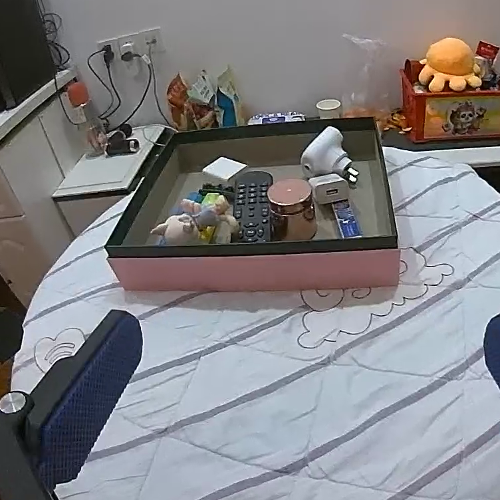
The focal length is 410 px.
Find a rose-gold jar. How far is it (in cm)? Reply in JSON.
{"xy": [293, 222], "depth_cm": 41.7}
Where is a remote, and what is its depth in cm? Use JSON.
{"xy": [249, 192], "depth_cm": 46.5}
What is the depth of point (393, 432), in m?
0.253
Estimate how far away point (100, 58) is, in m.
1.250
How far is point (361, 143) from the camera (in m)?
0.540
